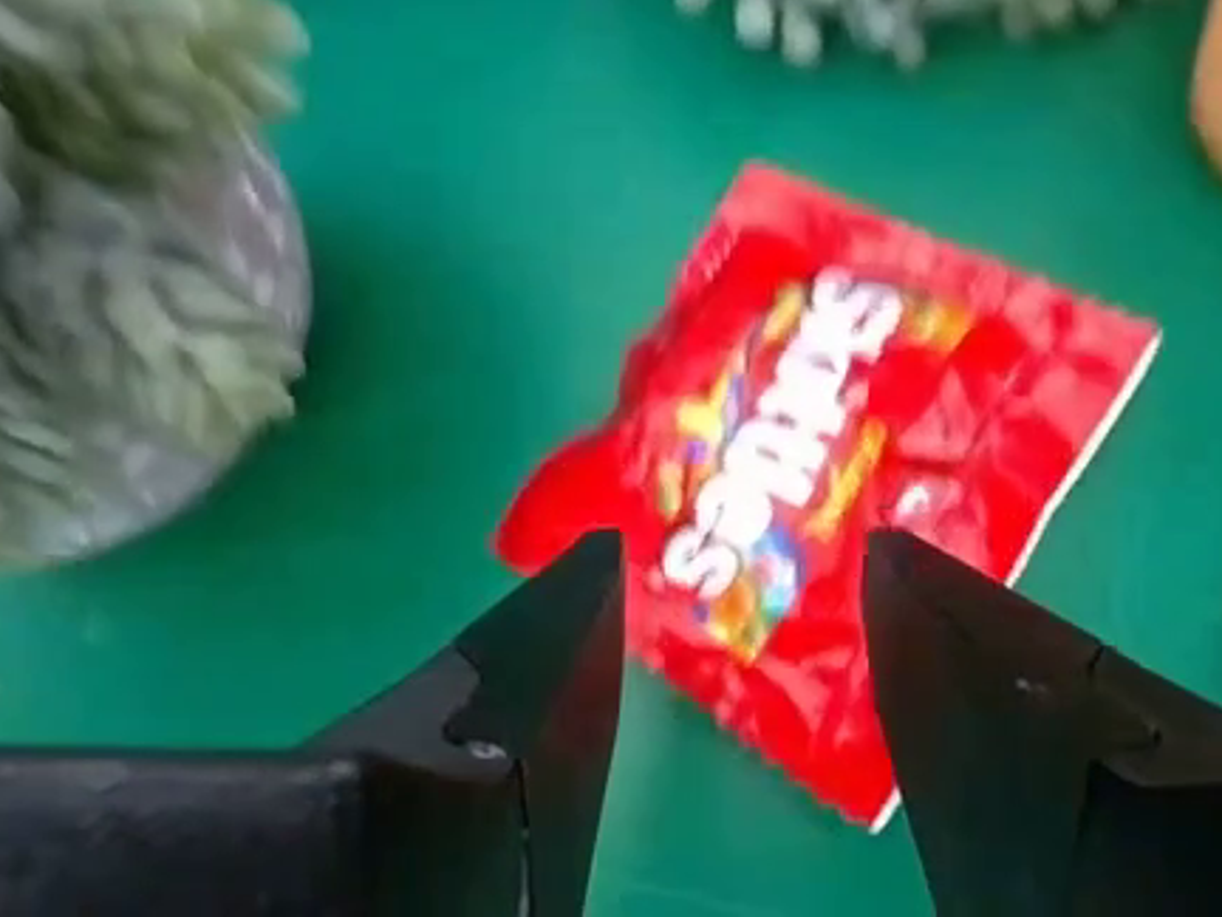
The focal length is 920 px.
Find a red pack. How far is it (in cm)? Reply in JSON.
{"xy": [875, 383], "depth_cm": 14.0}
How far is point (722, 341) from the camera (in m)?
0.149
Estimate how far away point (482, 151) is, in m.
0.184
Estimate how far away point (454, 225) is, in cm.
17.8
